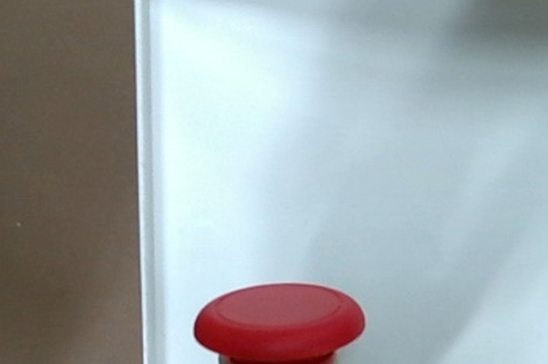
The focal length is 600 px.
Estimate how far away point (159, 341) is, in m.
0.26
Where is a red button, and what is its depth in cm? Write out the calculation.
Location: (273, 329)
Endpoints: (195, 330), (361, 330)
Apparent size = 361 − 195 = 166 px
Actual size ≈ 3.8 cm
Distance = focal length × actual size / apparent size = 600 × 3.8 / 166 = 13.7 cm
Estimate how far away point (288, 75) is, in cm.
24.0
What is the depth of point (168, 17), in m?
0.23
